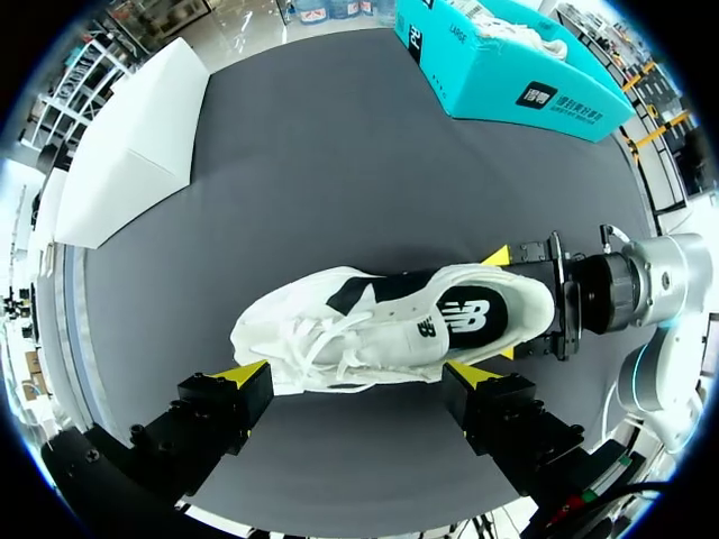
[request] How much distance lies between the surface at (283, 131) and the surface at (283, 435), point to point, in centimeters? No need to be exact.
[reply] They're about 41 cm apart.
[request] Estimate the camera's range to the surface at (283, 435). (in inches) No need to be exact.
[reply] About 10 in from the camera.
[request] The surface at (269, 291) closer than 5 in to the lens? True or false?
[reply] false
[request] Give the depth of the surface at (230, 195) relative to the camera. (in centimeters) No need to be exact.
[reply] That's 27 cm.
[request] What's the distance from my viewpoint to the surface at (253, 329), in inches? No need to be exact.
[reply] The surface at (253, 329) sits about 8 in away.
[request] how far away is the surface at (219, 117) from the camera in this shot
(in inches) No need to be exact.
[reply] Roughly 11 in from the viewpoint.
